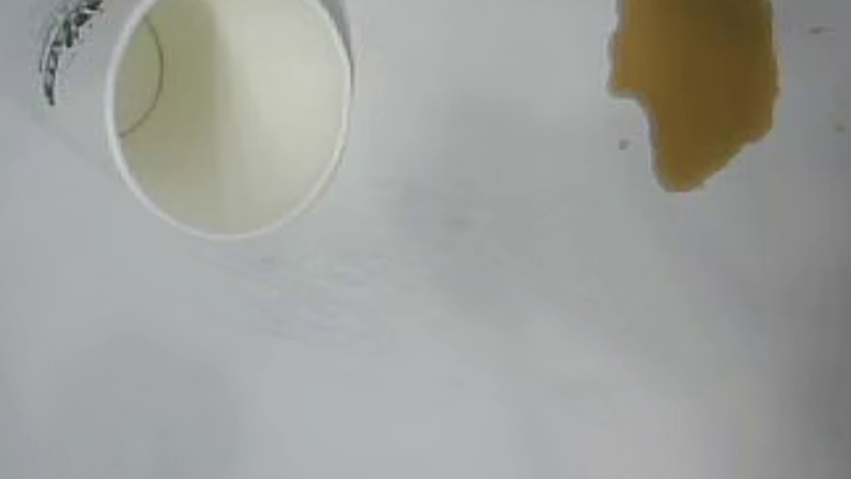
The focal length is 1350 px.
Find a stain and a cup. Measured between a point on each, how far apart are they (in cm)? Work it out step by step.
Stain: pixel (696, 14), depth: about 35.3 cm
Cup: pixel (198, 80), depth: about 48.2 cm
Offset in the image plane: about 15.3 cm
Depth offset = 48.2 - 35.3 = 12.9 cm
Total distance = sqrt(offset in the image plane^2 + depth offset^2) = sqrt(15.3^2 + 12.9^2) = 20.0 cm
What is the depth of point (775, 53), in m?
0.34
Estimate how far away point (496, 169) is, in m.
0.40
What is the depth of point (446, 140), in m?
0.41
